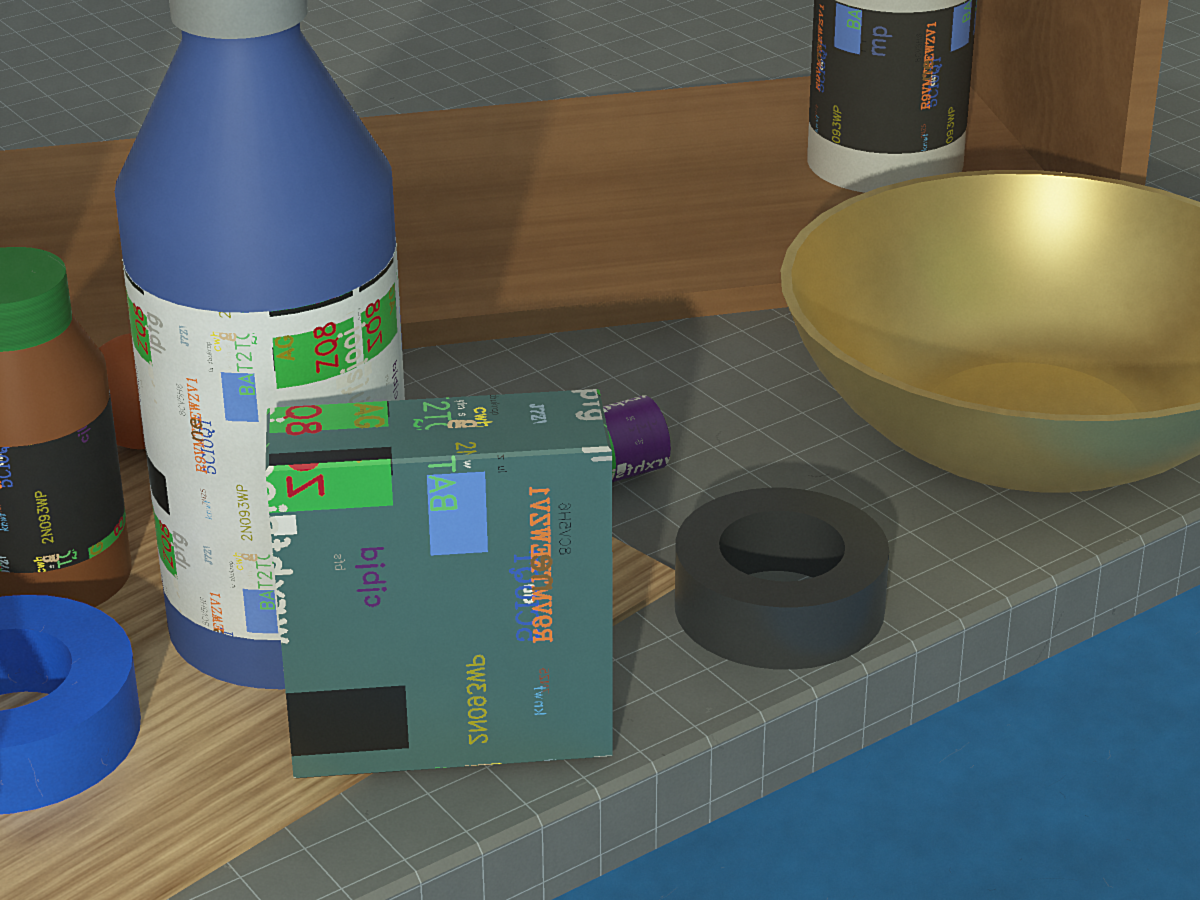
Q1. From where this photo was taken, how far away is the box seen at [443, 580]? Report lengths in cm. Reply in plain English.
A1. Looks like 53.6 cm.

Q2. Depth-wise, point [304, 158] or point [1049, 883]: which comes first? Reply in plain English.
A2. It looks like point [304, 158] is nearer.

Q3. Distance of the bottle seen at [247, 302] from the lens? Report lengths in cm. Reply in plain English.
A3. About 53.4 cm.

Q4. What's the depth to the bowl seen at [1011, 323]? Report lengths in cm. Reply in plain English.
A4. Looks like 73.2 cm.

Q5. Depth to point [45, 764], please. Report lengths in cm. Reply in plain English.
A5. 54.8 cm, roughly.

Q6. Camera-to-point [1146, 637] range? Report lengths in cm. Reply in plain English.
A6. 210.0 cm from the camera.

